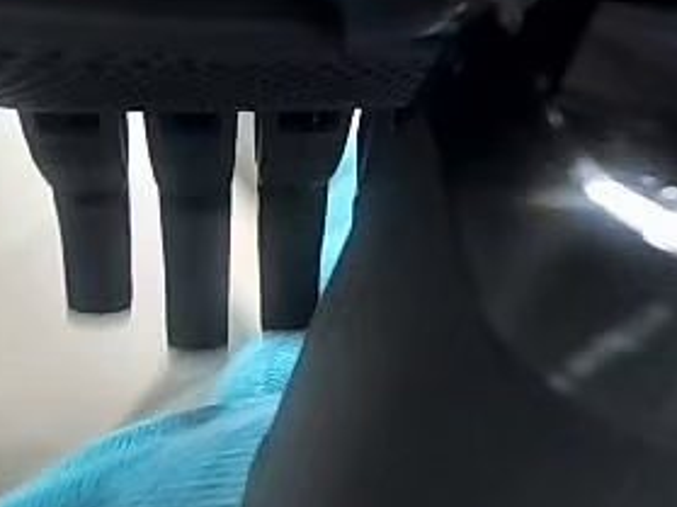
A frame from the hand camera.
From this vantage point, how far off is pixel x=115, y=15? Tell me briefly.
Close to 63 mm.
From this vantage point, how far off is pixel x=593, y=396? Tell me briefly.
Close to 65 mm.
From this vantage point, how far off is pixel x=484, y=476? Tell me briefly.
Close to 72 mm.
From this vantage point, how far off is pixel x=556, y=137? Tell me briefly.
Close to 66 mm.
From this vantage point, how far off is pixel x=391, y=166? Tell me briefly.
Close to 74 mm.
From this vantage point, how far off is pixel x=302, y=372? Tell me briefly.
Close to 92 mm.
